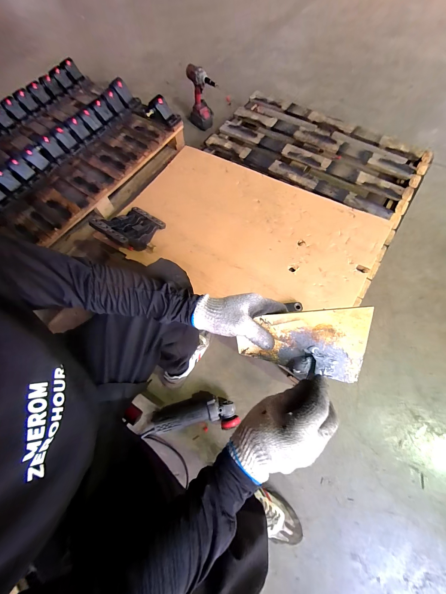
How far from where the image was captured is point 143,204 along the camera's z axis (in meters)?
0.903

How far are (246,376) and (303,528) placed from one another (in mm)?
410

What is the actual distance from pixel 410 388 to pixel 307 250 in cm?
56.8

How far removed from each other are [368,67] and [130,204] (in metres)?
1.748

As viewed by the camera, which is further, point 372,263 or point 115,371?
point 372,263

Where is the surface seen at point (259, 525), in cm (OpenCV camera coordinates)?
(6.6, 41.2, 39.6)

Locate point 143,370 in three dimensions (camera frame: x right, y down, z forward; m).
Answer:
(-0.171, 0.157, 0.470)

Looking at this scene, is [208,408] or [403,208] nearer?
[208,408]

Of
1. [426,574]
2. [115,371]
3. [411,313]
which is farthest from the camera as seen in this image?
[411,313]

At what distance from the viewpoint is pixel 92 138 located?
1105 millimetres

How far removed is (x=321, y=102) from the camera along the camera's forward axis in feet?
4.124

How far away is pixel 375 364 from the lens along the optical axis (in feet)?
2.534

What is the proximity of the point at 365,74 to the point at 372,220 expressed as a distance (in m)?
1.283

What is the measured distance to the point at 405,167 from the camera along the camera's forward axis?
946 millimetres

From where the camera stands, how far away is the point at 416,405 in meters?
0.697

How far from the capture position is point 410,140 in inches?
46.29

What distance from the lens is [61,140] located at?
1025mm

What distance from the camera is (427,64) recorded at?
1371mm

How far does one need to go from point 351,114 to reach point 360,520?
6.044ft

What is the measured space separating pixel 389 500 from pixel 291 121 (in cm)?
152.3

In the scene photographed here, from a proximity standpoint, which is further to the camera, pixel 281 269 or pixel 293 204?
pixel 293 204

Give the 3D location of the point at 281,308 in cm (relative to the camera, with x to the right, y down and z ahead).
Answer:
(9.2, 1.7, 34.2)

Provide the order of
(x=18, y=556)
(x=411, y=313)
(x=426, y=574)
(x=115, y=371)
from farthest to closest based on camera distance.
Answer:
(x=411, y=313) > (x=426, y=574) > (x=115, y=371) > (x=18, y=556)
